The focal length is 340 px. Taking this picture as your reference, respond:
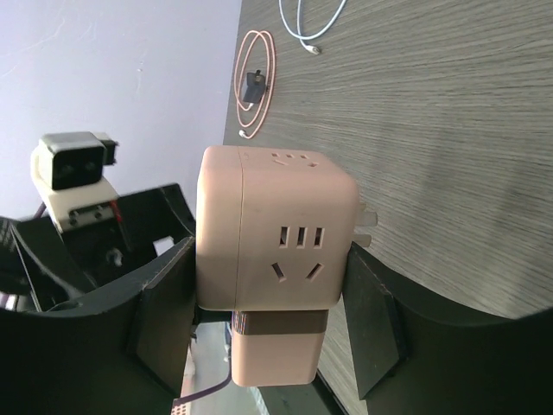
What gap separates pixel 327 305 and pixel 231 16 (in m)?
0.71

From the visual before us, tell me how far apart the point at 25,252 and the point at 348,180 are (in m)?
0.23

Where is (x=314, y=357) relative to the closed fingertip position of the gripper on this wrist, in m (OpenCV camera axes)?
(0.019, 0.050, 0.004)

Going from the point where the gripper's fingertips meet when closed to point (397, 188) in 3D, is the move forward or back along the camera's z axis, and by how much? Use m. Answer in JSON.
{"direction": "forward", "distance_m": 0.095}

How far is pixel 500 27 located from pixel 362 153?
12.6 centimetres

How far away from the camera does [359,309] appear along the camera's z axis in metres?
0.12

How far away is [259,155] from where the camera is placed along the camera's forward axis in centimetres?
13.5

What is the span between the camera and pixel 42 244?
0.23 metres

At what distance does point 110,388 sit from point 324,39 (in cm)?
36.2

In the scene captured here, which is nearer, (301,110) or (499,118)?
(499,118)

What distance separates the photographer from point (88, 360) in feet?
0.20

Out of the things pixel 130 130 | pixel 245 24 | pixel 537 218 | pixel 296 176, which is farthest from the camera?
pixel 130 130

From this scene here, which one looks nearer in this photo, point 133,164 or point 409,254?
point 409,254

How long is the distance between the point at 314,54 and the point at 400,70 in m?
0.15

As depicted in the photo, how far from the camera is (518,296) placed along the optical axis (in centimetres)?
16.4

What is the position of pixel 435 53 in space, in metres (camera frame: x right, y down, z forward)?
(0.103, -0.100, 0.218)

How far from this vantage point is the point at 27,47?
588 millimetres

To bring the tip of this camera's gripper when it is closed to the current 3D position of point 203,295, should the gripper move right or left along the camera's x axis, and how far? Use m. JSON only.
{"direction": "left", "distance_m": 0.024}

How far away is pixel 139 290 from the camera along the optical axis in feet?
0.28

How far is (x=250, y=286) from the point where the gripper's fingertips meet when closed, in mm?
29

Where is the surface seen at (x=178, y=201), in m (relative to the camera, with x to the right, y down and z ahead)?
(-0.093, -0.005, 0.315)

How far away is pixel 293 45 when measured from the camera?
1.377 feet

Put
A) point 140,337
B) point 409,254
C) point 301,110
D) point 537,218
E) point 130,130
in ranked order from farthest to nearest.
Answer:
point 130,130 > point 301,110 > point 409,254 > point 537,218 > point 140,337

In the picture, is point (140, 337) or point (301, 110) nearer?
point (140, 337)

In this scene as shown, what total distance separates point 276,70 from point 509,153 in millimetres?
353

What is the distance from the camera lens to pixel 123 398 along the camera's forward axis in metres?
0.08

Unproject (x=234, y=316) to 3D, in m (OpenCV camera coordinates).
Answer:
(-0.018, 0.046, 0.144)
